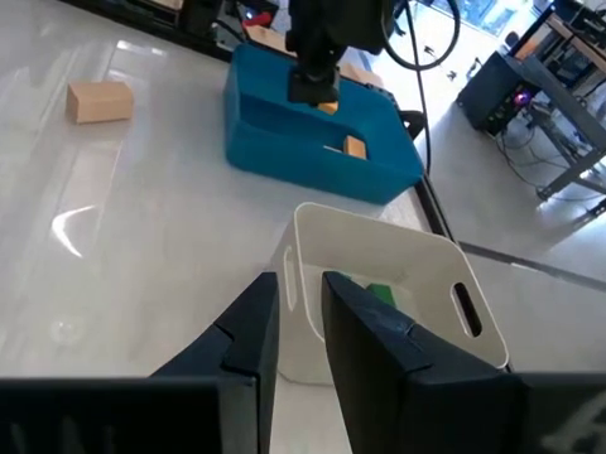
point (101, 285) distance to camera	0.31 m
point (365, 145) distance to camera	0.63 m
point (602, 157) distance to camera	2.76 m
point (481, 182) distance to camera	2.72 m
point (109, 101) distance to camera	0.40 m
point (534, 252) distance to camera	2.46 m
